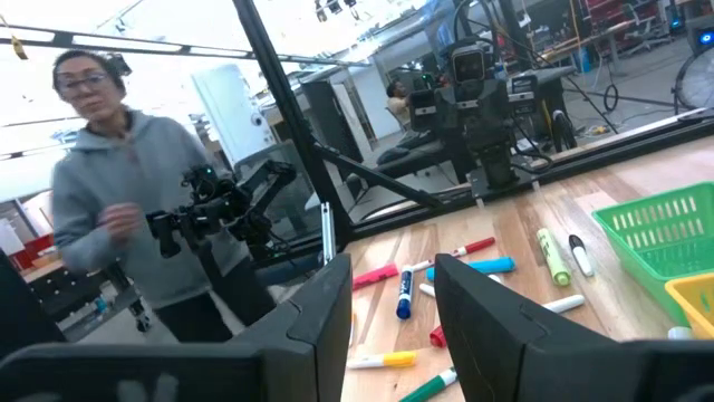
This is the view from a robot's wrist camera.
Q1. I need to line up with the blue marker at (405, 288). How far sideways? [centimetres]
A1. Right: 5 centimetres

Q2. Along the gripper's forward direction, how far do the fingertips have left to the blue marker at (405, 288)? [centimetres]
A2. About 33 centimetres

